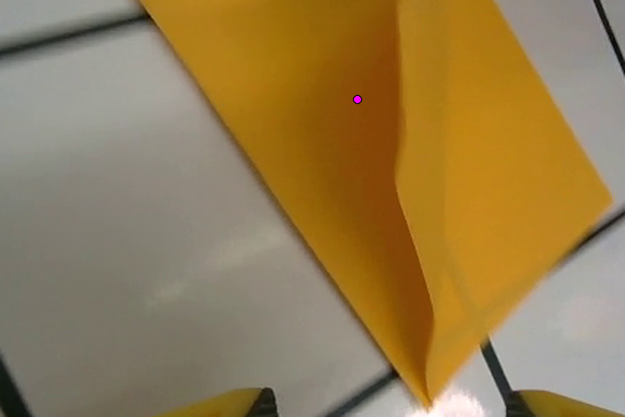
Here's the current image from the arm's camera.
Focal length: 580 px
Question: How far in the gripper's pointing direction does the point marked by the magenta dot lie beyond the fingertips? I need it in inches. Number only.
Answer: 3.1

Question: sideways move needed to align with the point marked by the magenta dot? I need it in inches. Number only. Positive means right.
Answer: -0.3

